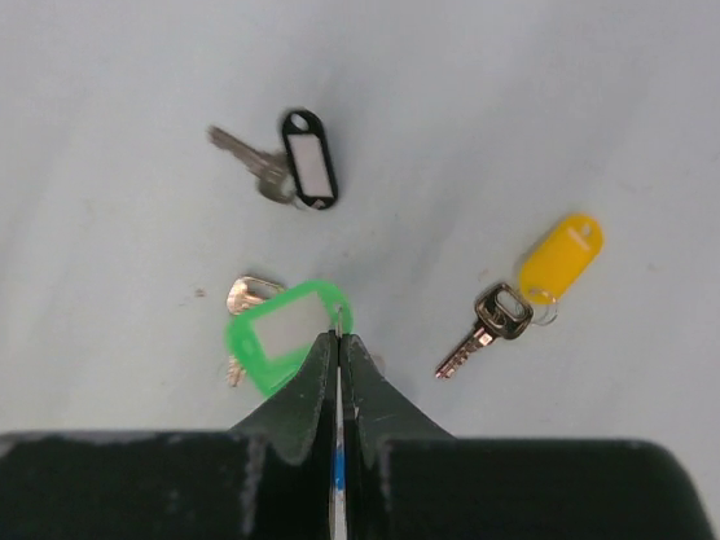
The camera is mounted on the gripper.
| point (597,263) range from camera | 24 centimeters. |
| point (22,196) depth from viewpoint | 24 centimeters. |
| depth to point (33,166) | 24 centimeters. |
